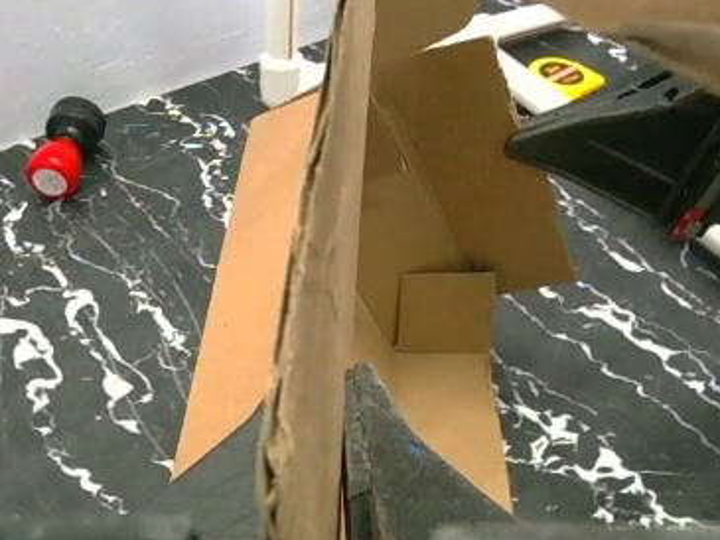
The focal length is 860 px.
Guess how far point (x=249, y=111) is from the lens.
Answer: Roughly 700 millimetres from the viewpoint.
If I'm looking through this camera, how far away is point (x=188, y=50)?
Answer: Point (x=188, y=50) sits about 709 millimetres away.
Which is the more faraway one, point (x=527, y=318) or point (x=123, y=162)?
Answer: I think point (x=123, y=162).
Now determine: point (x=91, y=446) or point (x=117, y=198), which is farther from the camera?
Answer: Point (x=117, y=198) is farther.
How far is point (x=117, y=198) away from point (x=444, y=513)?
Answer: It comes to 562 millimetres.
What's the 3D distance point (x=527, y=318) to point (x=91, y=446)?
Answer: The distance is about 276 millimetres.
Quick one: depth of point (x=444, y=513)?
Answer: Somewhere near 81 millimetres.
